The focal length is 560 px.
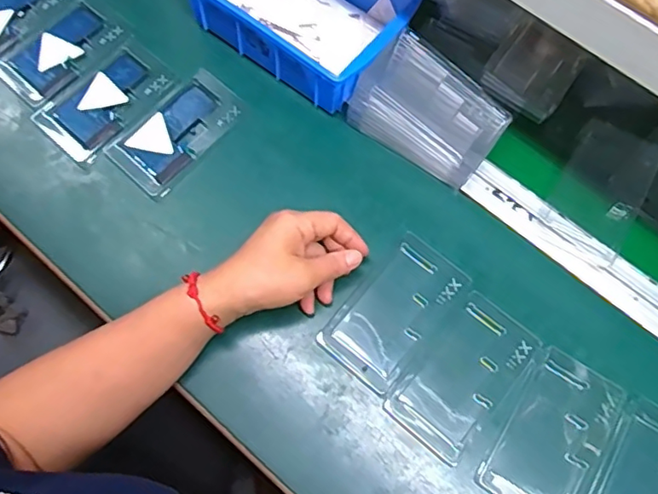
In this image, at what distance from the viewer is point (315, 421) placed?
454mm

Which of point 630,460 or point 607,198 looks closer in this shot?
point 630,460

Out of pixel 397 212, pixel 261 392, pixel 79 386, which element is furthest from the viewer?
pixel 397 212

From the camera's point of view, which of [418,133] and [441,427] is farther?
[418,133]

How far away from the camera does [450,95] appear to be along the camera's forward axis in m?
0.51

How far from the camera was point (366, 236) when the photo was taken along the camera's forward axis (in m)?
0.50

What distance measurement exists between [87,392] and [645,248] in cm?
66.0

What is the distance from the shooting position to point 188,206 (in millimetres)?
514

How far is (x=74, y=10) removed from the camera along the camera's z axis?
57.5 cm

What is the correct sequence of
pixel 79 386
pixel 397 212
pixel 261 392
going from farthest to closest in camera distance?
pixel 397 212
pixel 261 392
pixel 79 386

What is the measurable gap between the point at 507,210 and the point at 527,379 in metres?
0.16

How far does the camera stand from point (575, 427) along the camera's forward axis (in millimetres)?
449

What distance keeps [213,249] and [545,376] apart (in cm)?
30.3

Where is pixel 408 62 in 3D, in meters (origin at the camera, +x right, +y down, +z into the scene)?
(0.072, -0.167, 0.507)

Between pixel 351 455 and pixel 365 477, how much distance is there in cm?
1.9

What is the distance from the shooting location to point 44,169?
1.711ft

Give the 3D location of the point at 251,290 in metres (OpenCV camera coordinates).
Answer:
(-0.059, 0.033, 0.423)

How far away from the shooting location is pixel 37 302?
118.9 cm

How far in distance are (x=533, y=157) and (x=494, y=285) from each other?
138 mm

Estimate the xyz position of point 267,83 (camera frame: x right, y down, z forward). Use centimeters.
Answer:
(-6.1, -16.2, 55.5)

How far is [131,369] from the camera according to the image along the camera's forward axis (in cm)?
42.2
